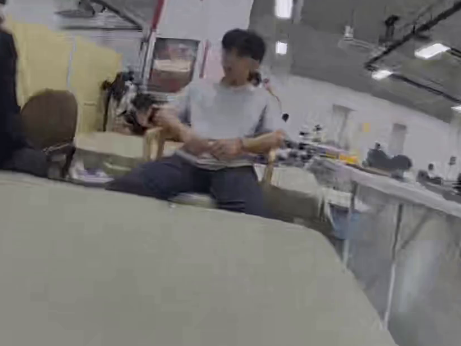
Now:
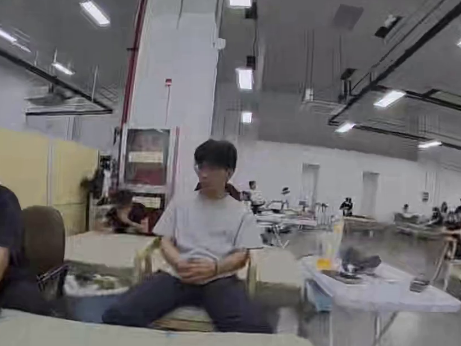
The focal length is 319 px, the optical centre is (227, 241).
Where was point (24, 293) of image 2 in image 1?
[24, 158]
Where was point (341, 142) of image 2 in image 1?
[375, 89]
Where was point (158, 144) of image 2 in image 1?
[185, 54]
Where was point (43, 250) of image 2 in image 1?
[52, 132]
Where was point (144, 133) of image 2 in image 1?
[173, 42]
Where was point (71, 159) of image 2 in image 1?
[92, 59]
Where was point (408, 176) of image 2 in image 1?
[438, 137]
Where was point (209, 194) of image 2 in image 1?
[230, 82]
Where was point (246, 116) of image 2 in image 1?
[281, 46]
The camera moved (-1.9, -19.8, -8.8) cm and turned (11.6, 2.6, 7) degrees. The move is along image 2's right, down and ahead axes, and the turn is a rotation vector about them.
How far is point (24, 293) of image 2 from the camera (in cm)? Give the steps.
Match in image 1: (24, 158)
Lens distortion: too large to triangulate
Depth by eye ≈ 112.3 cm
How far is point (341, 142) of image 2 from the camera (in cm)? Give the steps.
Match in image 1: (375, 89)
Lens distortion: too large to triangulate
Depth by eye ≈ 882.9 cm
